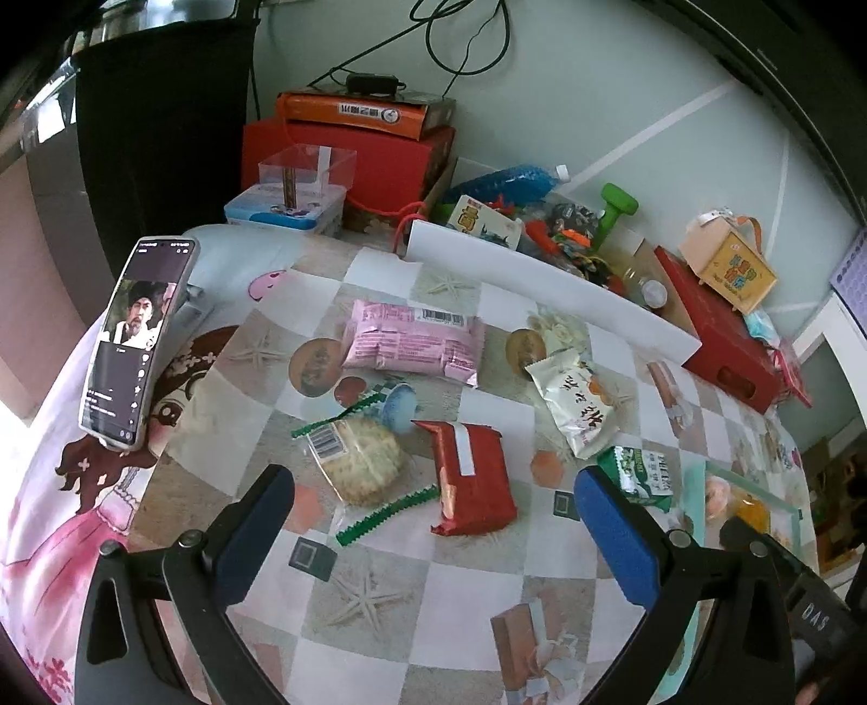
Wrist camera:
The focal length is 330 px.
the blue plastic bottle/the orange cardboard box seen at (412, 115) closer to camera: the orange cardboard box
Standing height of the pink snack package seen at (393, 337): 3.6 cm
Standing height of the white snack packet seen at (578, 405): 2.0 cm
